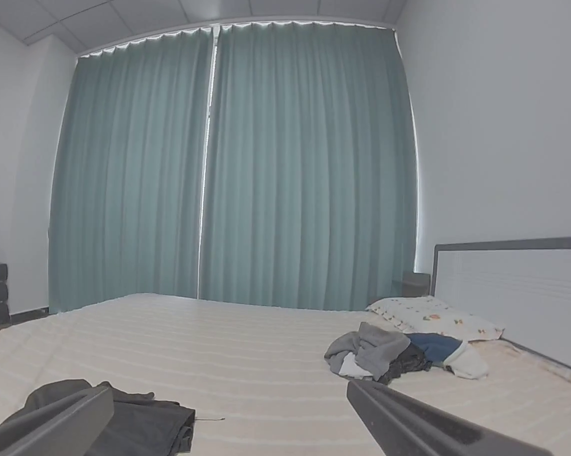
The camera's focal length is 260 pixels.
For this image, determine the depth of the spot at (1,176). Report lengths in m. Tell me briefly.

It's 1.45 m away.

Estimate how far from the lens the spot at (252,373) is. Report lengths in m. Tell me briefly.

Depth: 0.64 m.

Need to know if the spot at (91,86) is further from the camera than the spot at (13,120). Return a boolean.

True

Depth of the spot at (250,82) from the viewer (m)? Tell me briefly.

It's 2.07 m away.

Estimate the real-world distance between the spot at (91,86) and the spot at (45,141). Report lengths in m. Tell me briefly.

It comes to 0.76 m.

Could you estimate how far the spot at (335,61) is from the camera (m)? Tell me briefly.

It's 2.11 m away.

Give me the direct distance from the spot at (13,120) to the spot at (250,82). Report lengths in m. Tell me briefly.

roughly 2.27 m

